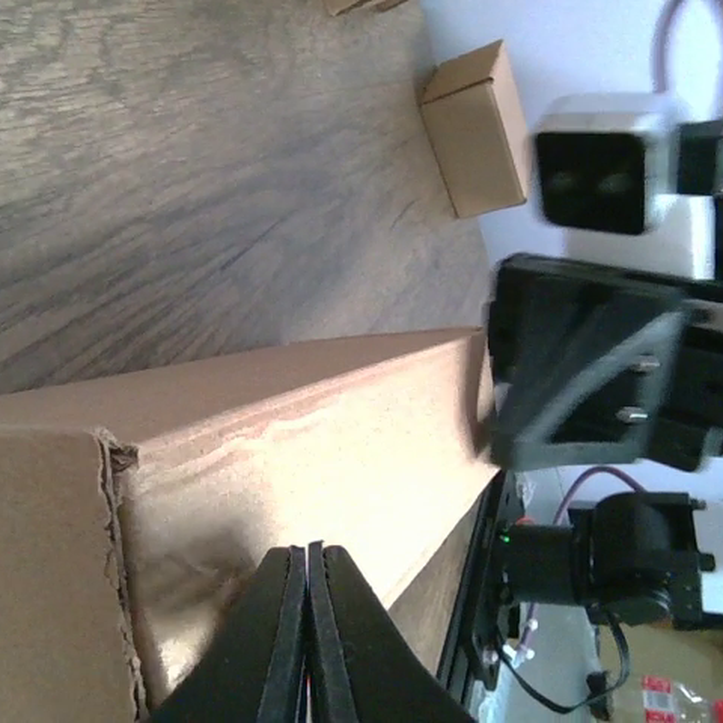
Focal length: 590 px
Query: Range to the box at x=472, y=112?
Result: 47.6 cm
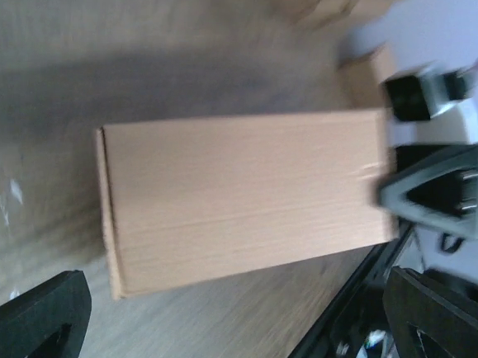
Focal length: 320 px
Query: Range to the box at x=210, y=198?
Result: 17.8 cm
